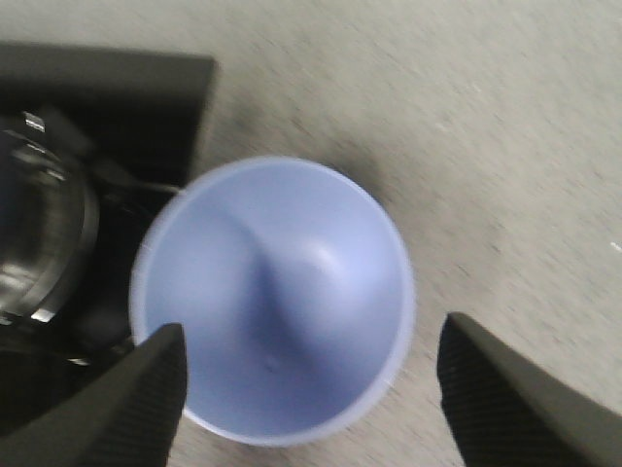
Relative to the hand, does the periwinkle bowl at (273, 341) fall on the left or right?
Left.
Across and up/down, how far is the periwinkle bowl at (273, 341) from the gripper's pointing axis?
Left by 2.4 centimetres, down by 10.5 centimetres.
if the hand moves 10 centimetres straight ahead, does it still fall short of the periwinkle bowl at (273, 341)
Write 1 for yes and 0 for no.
1
